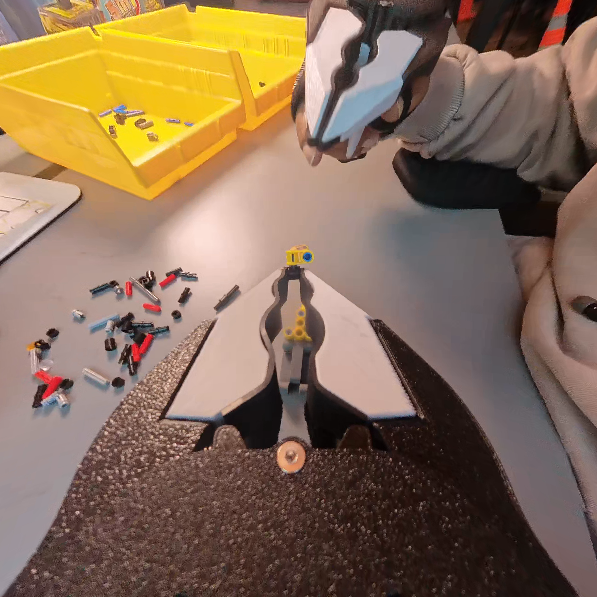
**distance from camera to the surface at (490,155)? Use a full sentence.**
The surface at (490,155) has a depth from the camera of 282 mm.

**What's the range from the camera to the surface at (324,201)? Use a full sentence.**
From the lens, the surface at (324,201) is about 317 mm away.

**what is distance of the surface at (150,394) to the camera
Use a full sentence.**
Measured from the camera, the surface at (150,394) is 69 mm away.

